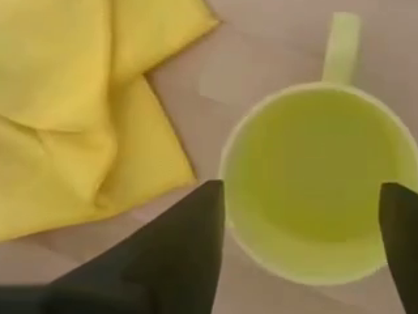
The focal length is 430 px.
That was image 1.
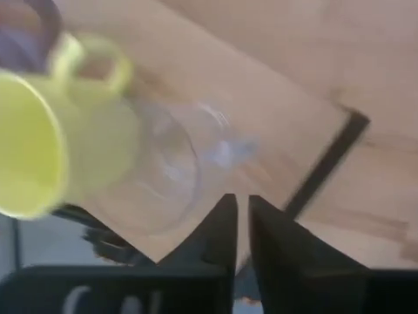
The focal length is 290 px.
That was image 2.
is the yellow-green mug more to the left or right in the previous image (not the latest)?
Right

